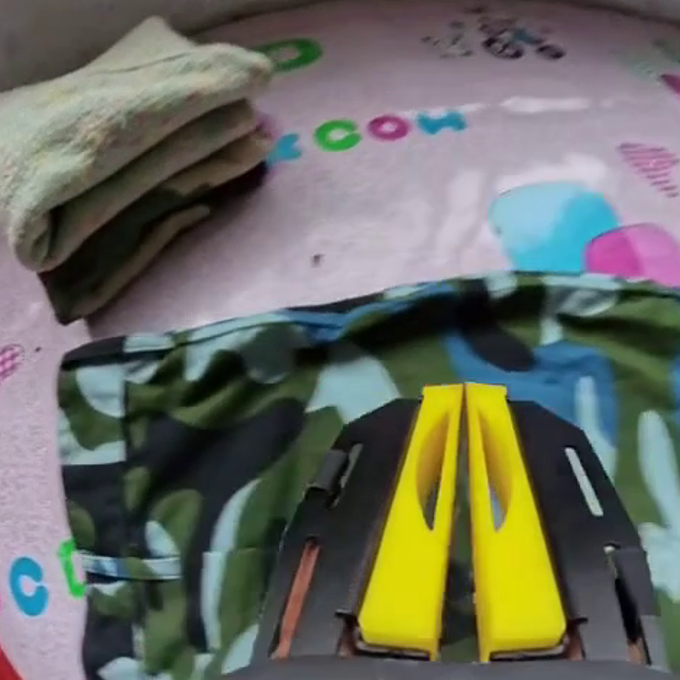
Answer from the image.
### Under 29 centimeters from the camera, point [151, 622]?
Yep

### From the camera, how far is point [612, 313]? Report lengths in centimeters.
Point [612, 313] sits about 26.1 centimeters away.

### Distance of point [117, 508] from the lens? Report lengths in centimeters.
Depth: 23.3 centimeters.

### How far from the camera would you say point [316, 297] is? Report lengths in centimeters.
I'd say 31.4 centimeters.

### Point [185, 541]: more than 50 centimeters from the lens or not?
Nope

